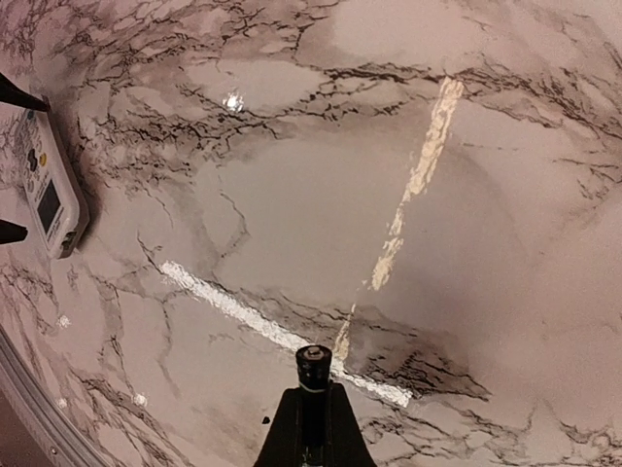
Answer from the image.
The distance from the camera to the held battery at 312,357 is 3 in.
Of the surface at 162,245 and the surface at 551,396, the one with the larger depth is the surface at 162,245.
The camera sees the surface at 146,190 at a depth of 6 in.
